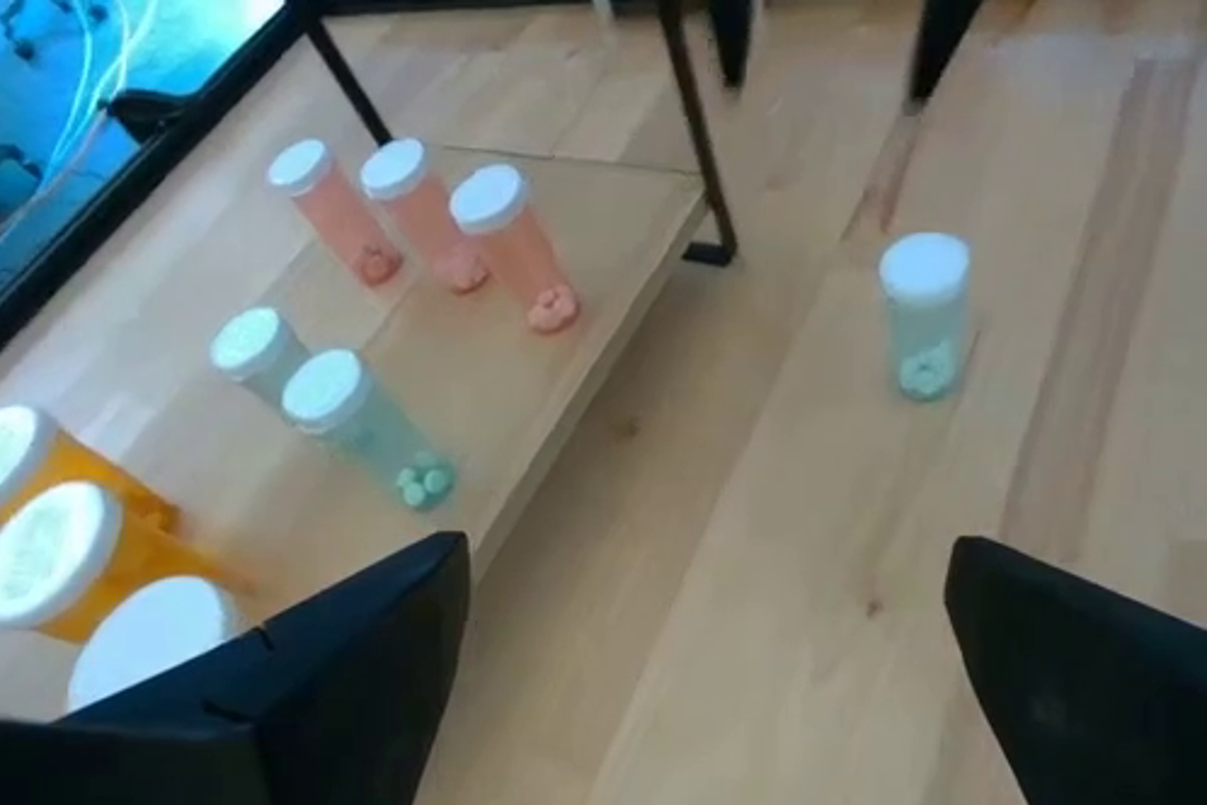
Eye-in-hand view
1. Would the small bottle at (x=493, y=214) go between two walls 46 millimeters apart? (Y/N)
Y
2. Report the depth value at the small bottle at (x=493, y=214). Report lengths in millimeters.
256 millimeters
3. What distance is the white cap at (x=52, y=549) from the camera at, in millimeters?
224 millimeters
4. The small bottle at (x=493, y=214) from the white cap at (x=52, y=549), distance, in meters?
0.164 meters
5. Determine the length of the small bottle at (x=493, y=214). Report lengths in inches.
2.6 inches
